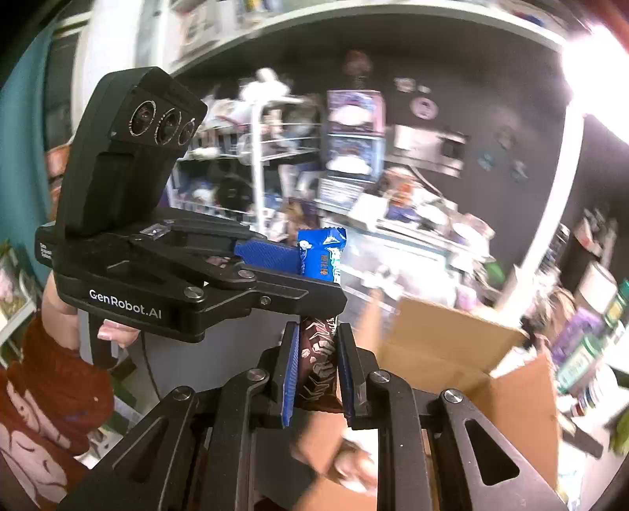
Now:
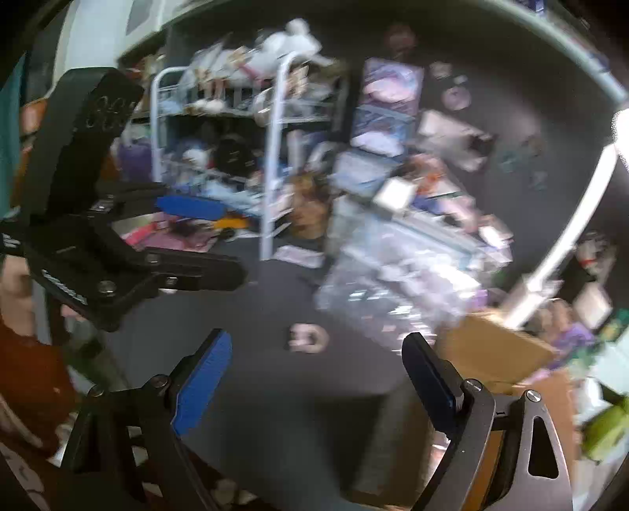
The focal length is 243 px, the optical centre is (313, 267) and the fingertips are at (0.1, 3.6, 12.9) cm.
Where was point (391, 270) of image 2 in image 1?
[371, 277]
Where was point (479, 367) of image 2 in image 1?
[442, 355]
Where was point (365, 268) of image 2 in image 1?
[350, 278]
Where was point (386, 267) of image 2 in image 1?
[367, 274]
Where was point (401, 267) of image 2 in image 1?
[379, 273]
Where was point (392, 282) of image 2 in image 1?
[373, 289]
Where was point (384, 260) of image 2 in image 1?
[364, 269]
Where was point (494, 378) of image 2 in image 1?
[462, 367]
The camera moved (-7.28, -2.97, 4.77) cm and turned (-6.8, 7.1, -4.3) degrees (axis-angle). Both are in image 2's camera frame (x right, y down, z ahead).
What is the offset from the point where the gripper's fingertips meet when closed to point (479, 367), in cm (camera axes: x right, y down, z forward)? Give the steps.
Same point in image 1: (442, 355)
Lens distortion: too large to triangulate
Estimated depth ≈ 18.7 cm
Right of the camera ≈ 16.7 cm
Down from the camera ≈ 10.1 cm
Offset = (right, down, depth) − fingertips = (16.7, 10.1, 18.7) − (0.1, 3.6, 12.9) = (16.6, 6.5, 5.8) cm
Would closing now pinch that exact spot? no
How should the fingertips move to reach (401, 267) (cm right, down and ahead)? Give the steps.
Same point in image 1: (379, 273)
Lens distortion: small
Without the rotation = (379, 273) rotated by (6.8, -7.1, 4.3) degrees = (348, 248)
Parallax in x = 348 − 401 = -53 px
Pixels from centre = 348 − 313 = 35 px
Depth = (focal length × move right − pixels from centre × move ahead) ÷ parallax = (243 × (-7.28) − 35 × 4.77) ÷ (-53) = (-1769.04 − 166.95) ÷ (-53) = -1935.99 ÷ (-53) = 36.5 cm
Right of the camera ≈ 13.8 cm
Down from the camera ≈ 0.0 cm
Offset = (right, down, depth) − fingertips = (13.8, 0.0, 36.5) − (0.1, 3.6, 12.9) = (13.7, -3.6, 23.6) cm
Would closing now pinch that exact spot? no
